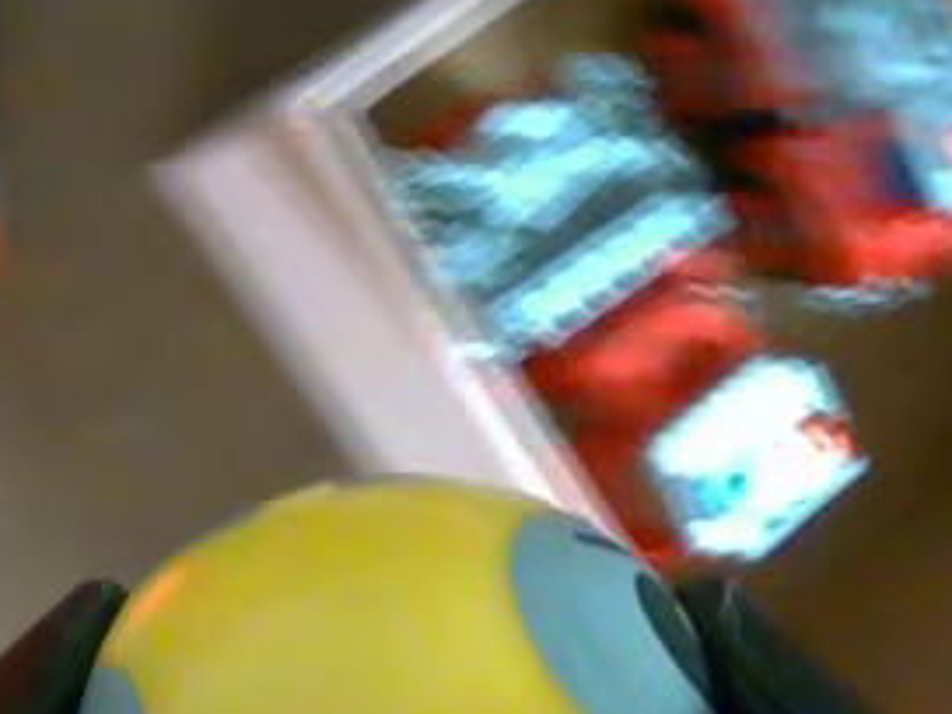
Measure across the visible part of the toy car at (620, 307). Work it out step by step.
True span ≈ 9.2 cm
Endpoints: (496, 103), (768, 548)
Span in the image = √((768 − 496)² + (548 − 103)²) = 522 px
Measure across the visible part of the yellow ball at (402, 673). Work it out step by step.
True span ≈ 4.1 cm
Endpoints: (96, 673), (701, 673)
Span in the image = 701 − 96 = 605 px
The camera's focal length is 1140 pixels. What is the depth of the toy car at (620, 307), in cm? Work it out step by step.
Distance = focal length × true span / span in the image = 1140 × 9.2 / 522 = 20.1 cm
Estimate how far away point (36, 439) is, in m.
0.24
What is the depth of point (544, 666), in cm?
7.2
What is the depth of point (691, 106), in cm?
27.5
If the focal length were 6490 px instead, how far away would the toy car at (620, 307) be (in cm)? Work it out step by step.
Distance = focal length × true span / span in the image = 6490 × 9.2 / 522 = 114.4 cm
